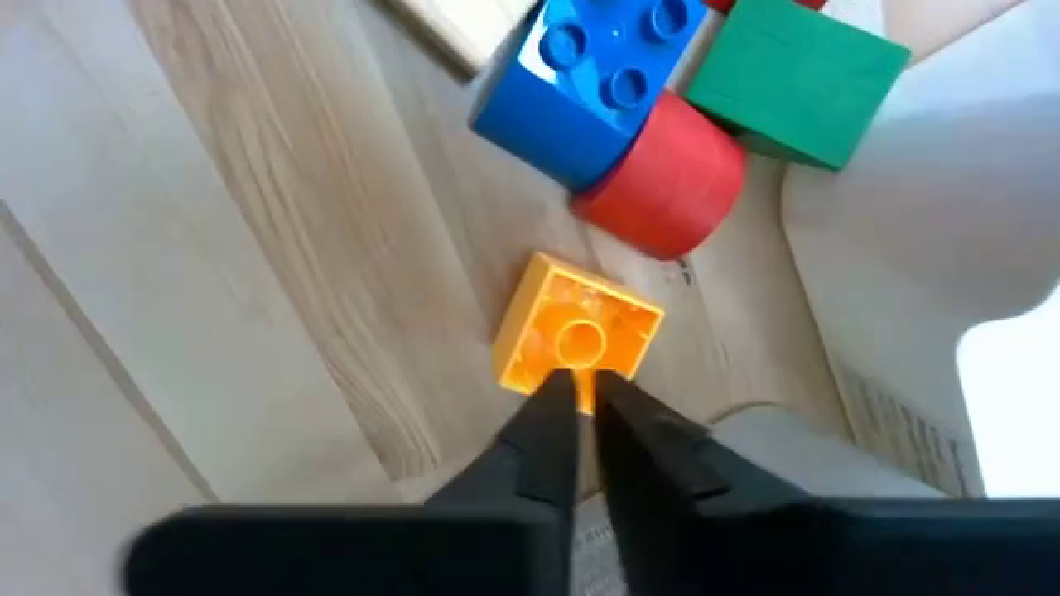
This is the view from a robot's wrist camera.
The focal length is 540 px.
> Quick one: depth of the small yellow square plastic block at (580, 325) in inches?
It's roughly 5.1 in from the lens.
> Quick one: depth of the red block at (660, 201) in inches?
It's roughly 5.0 in from the lens.
> Quick one: depth of the blue block at (580, 81) in inches?
It's roughly 4.5 in from the lens.
> Give me the width of the red block at (660, 201), please. Measure in inches.
Maybe 1.3 in.
